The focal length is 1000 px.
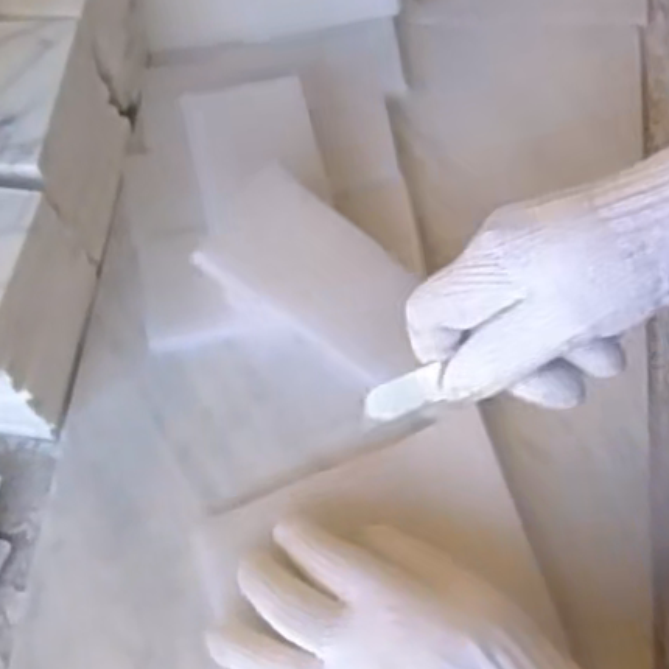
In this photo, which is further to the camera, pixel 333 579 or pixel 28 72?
pixel 28 72

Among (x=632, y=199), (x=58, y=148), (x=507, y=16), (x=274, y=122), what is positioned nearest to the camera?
(x=632, y=199)

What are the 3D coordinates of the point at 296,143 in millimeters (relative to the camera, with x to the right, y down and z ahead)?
(-22, -109, 584)

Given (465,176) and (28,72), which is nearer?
(28,72)

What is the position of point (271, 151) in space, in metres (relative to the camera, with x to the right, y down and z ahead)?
(-0.036, -0.104, 0.581)

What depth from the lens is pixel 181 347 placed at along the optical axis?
55.0cm

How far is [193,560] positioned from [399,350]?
149 mm

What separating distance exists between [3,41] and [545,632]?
0.41 m

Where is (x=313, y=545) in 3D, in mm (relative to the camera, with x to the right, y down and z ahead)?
(-10, 95, 447)

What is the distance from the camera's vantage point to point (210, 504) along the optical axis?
0.50m

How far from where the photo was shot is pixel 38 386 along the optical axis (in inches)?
19.80

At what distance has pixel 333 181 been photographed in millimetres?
578

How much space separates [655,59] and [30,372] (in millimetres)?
411

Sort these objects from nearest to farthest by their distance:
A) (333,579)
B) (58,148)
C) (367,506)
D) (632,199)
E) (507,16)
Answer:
(632,199) → (333,579) → (367,506) → (58,148) → (507,16)

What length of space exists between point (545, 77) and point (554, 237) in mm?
260

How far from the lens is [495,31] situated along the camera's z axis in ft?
2.10

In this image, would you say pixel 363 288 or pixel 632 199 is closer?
pixel 632 199

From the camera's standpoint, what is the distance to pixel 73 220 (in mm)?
549

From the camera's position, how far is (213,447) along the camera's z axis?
1.703ft

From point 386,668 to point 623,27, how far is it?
1.397 feet

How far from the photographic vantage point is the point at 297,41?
0.63 m

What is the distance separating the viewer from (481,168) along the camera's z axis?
0.59m

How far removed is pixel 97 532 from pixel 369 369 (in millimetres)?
162
